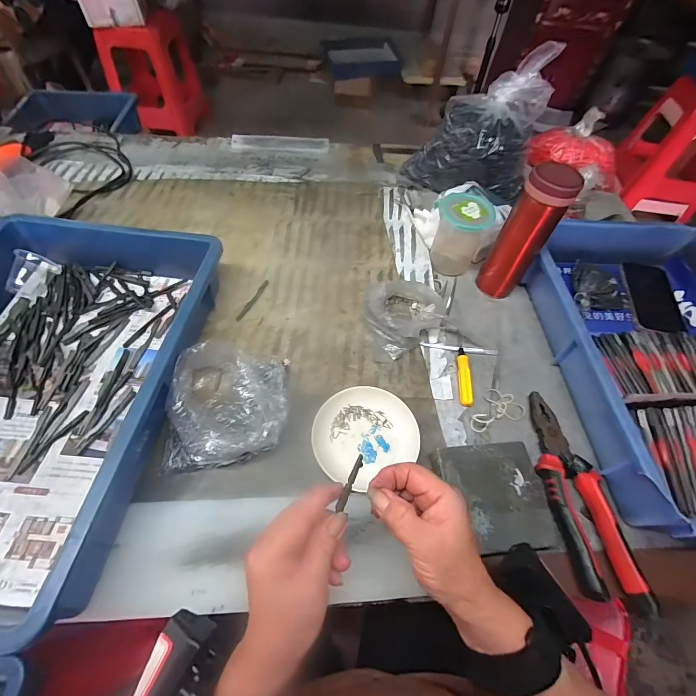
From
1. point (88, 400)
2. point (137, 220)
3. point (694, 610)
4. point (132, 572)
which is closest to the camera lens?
point (132, 572)

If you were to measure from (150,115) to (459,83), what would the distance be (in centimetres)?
162.5

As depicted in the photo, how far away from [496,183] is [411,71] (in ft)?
6.743

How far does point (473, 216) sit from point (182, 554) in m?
0.531

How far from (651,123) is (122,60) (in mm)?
2440

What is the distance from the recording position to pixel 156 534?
0.339 meters

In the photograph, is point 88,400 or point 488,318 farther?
point 488,318

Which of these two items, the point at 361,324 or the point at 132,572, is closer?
the point at 132,572

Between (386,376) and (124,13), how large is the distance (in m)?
1.953

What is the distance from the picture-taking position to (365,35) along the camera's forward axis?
2250 mm

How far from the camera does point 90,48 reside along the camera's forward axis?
1656 millimetres

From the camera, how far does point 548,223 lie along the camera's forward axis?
45.5 cm

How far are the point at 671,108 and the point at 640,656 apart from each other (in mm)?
2071

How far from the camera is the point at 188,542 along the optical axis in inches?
13.30

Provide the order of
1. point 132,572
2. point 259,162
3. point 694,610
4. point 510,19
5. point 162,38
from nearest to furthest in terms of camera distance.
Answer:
1. point 132,572
2. point 259,162
3. point 694,610
4. point 162,38
5. point 510,19

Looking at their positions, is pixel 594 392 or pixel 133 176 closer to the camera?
pixel 594 392

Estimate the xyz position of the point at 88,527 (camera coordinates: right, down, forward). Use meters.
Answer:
(-0.200, 0.138, 0.275)

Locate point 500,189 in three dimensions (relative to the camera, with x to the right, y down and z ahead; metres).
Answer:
(0.272, -0.282, 0.635)

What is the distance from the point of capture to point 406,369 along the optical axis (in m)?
0.474

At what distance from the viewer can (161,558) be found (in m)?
0.329

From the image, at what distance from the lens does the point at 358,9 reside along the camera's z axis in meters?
2.106

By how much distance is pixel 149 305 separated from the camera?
1.607 feet

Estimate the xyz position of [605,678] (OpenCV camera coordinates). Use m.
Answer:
(0.466, 0.598, 0.646)
